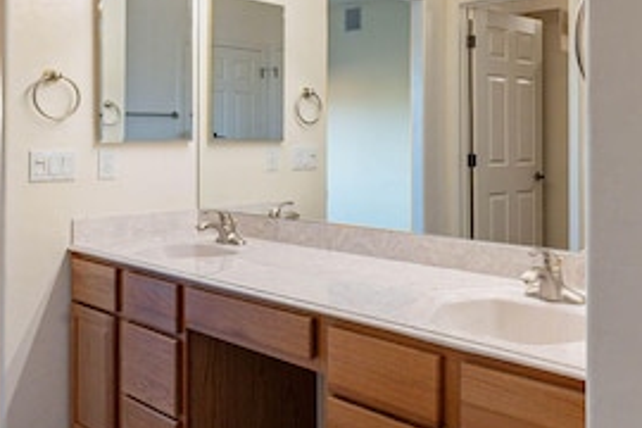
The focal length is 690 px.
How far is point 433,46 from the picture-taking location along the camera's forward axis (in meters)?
2.08

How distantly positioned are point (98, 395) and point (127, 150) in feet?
2.95

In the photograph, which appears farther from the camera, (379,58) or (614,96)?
(379,58)

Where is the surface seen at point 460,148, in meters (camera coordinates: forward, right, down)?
(2.02, 0.42, -0.20)

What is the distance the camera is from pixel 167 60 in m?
2.85

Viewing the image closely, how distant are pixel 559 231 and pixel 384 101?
78 centimetres

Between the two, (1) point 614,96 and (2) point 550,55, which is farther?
(2) point 550,55

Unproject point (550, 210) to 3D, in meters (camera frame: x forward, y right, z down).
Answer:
(1.79, 0.61, -0.01)

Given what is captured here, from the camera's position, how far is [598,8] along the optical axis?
2.58 feet

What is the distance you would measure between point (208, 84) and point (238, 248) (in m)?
0.73

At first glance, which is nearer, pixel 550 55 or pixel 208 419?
pixel 550 55

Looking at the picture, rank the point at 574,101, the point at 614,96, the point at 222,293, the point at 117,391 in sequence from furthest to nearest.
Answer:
the point at 117,391
the point at 222,293
the point at 574,101
the point at 614,96

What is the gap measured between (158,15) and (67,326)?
1.24 m

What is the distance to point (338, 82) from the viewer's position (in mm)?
2402

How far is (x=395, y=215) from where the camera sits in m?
2.26

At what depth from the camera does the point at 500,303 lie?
1.74 meters

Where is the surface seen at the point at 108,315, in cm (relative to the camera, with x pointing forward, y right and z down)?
(254, -71, 33)

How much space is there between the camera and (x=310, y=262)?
234cm

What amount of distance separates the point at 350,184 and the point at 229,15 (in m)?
0.98

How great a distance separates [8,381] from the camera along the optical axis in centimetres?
265

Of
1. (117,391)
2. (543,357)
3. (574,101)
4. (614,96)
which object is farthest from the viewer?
(117,391)

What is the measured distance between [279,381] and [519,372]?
1.29 metres

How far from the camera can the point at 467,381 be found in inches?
55.6
